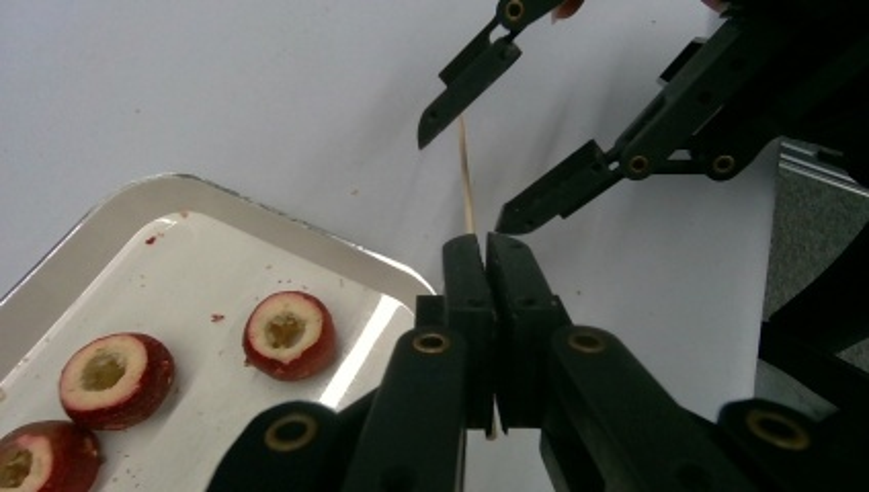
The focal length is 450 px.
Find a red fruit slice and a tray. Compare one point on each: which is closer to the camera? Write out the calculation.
Red fruit slice: at (119, 374), depth ≈ 14.5 cm
Tray: at (164, 267), depth ≈ 18.0 cm
Depths: 14.5 < 18.0
Answer: red fruit slice
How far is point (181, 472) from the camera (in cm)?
14.6
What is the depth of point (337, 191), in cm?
20.6
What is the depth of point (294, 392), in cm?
16.0
